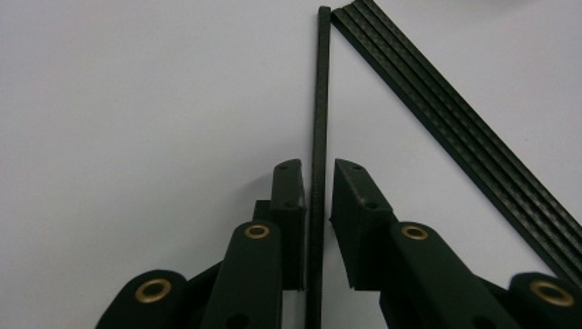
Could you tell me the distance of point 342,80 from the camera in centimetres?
13.9

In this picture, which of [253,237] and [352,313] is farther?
[352,313]

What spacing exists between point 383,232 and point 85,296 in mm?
98

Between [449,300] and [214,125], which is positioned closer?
[449,300]

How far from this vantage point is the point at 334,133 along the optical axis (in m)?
0.128

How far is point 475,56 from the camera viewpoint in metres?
0.153

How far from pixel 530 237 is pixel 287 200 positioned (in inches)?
4.12

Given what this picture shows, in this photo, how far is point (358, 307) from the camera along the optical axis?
0.338 feet

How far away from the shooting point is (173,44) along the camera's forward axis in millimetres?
139

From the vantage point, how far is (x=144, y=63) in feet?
0.439

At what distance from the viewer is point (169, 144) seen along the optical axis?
120 mm

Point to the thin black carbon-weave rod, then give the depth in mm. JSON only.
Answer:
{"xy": [317, 103], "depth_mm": 130}

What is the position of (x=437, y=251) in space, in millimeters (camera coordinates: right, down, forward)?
(31, 18, 62)

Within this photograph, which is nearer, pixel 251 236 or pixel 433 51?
pixel 251 236

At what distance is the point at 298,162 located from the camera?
0.095 meters

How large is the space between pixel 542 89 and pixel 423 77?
65 mm

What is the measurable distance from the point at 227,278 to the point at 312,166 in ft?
0.194

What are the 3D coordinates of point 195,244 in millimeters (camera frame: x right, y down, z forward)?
(-34, 29, 106)
